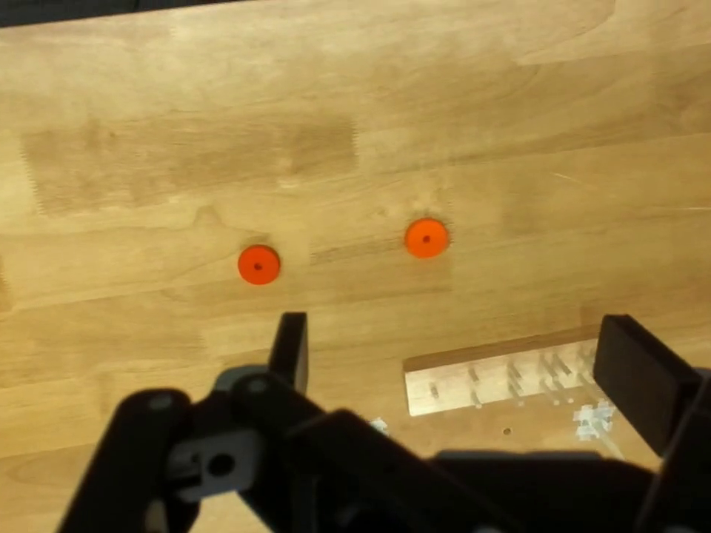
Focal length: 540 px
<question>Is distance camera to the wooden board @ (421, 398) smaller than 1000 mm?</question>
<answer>Yes.</answer>
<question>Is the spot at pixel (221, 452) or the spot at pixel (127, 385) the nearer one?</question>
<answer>The spot at pixel (221, 452).</answer>
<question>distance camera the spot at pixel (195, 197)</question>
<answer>473 mm.</answer>
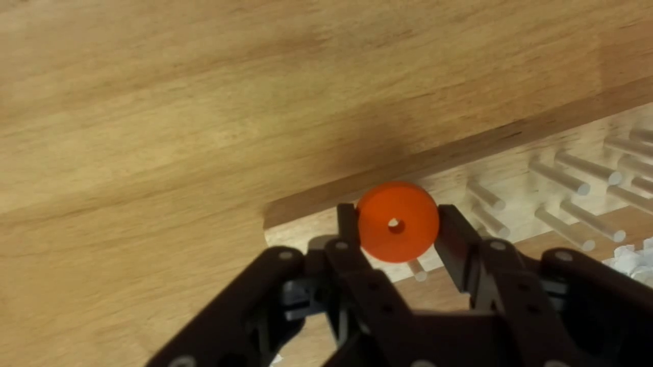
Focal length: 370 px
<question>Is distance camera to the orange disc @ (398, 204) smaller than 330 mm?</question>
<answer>Yes.</answer>
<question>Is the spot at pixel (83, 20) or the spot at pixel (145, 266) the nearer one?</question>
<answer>The spot at pixel (83, 20).</answer>
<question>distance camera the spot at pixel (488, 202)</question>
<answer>174 mm.</answer>
